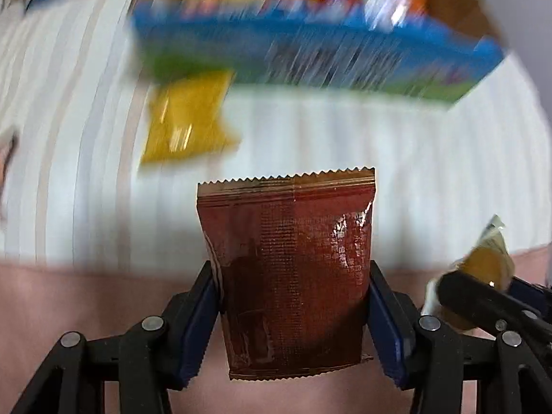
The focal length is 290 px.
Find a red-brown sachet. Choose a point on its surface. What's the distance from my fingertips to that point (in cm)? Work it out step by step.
Where the fingertips would meet: pixel (286, 260), depth ≈ 13.1 cm
Red-brown sachet: pixel (287, 242), depth ≈ 9.5 cm
Forward = object depth - fingertip depth = 9.5 - 13.1 = -3.6 cm
Right of the fingertips ≈ 0.1 cm
Down from the fingertips ≈ -1.6 cm
Total distance = √(forward² + right² + down²) = √((-3.6)² + 0.1² + (-1.6)²) = 3.9 cm
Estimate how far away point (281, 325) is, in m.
0.097
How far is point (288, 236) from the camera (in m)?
0.094
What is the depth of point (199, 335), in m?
0.079
